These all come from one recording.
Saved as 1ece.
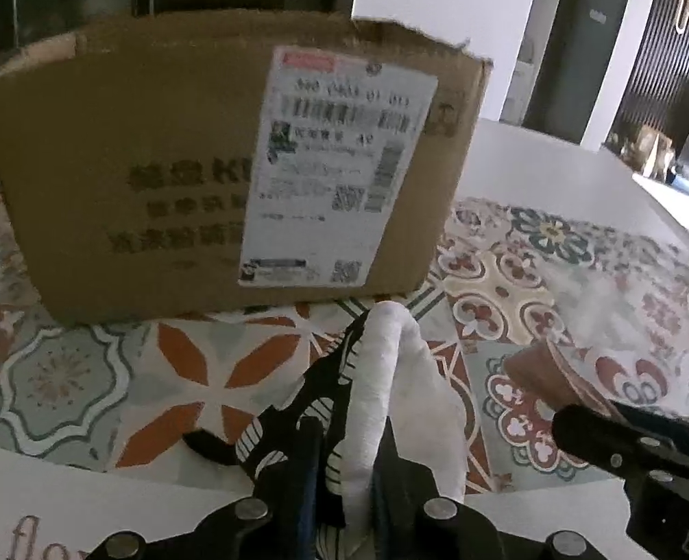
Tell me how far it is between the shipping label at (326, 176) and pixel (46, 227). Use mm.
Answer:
As the crow flies, the shipping label at (326, 176) to pixel (46, 227) is 139 millimeters.
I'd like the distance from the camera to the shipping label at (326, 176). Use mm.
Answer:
The estimated depth of the shipping label at (326, 176) from the camera is 196 millimeters.
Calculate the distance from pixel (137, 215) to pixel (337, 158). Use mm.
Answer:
distance from pixel (137, 215) to pixel (337, 158) is roughly 97 millimeters
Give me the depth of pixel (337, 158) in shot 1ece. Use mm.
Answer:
Pixel (337, 158) in shot 1ece lies at roughly 191 millimeters from the camera.
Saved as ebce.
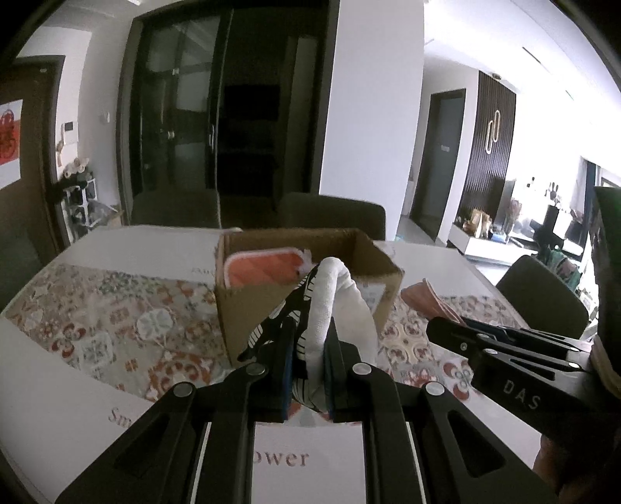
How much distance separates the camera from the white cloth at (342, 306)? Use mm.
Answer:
Relative to the camera, the white cloth at (342, 306) sits at a depth of 139 millimeters.
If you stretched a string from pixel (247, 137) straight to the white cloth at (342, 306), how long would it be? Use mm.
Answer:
Pixel (247, 137) and the white cloth at (342, 306) sit about 1672 millimeters from each other.
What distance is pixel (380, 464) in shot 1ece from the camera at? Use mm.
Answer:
In camera coordinates, pixel (380, 464) in shot 1ece has a depth of 92 millimeters.
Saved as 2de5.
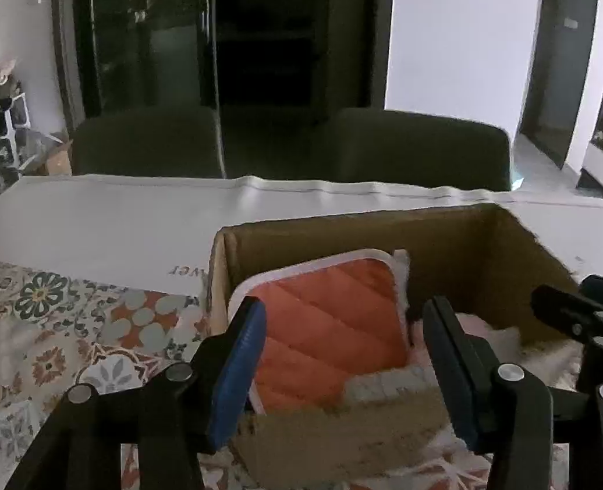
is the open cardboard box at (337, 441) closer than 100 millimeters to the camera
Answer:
No
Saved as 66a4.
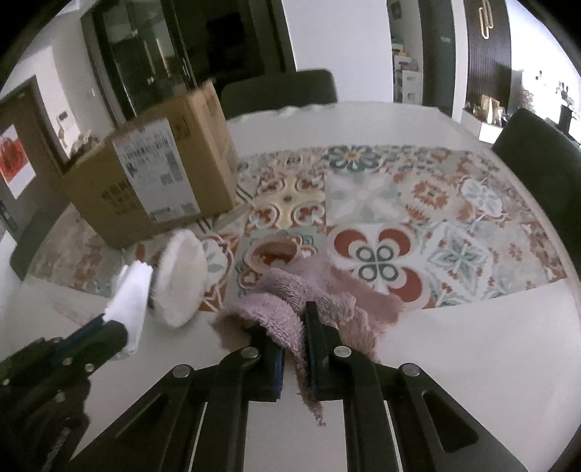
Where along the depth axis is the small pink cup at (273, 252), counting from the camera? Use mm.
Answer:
The distance from the camera to the small pink cup at (273, 252) comes out to 210 millimeters.
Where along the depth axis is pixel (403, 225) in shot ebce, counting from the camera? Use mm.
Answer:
The picture puts pixel (403, 225) in shot ebce at a depth of 3293 millimeters.
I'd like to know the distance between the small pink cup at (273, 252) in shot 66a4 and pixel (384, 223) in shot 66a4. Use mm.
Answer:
From the small pink cup at (273, 252) in shot 66a4 to pixel (384, 223) in shot 66a4 it is 120 millimeters.
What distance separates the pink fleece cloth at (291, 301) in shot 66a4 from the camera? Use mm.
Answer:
Seen from the camera, the pink fleece cloth at (291, 301) in shot 66a4 lies at a depth of 112 millimeters.
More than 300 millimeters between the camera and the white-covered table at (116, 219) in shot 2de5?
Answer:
Yes
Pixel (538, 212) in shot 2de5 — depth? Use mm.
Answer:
The distance from the camera to pixel (538, 212) in shot 2de5 comes out to 535 millimeters.
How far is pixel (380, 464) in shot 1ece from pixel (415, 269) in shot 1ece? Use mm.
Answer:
The vector from pixel (380, 464) in shot 1ece to pixel (415, 269) in shot 1ece has a length of 175 millimeters.
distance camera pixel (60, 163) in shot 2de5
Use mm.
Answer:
Along the camera's viewing axis, pixel (60, 163) in shot 2de5 is 1510 millimeters out.
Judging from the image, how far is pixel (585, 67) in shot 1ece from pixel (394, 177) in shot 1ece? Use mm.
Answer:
In the real scene, pixel (585, 67) in shot 1ece and pixel (394, 177) in shot 1ece are separated by 3324 millimeters, point to point.
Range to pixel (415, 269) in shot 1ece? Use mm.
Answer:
From the lens, pixel (415, 269) in shot 1ece is about 256 millimeters away.
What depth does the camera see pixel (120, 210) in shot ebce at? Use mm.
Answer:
From the lens, pixel (120, 210) in shot ebce is about 1480 millimeters away.
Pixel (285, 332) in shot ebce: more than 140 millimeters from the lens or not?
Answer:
No
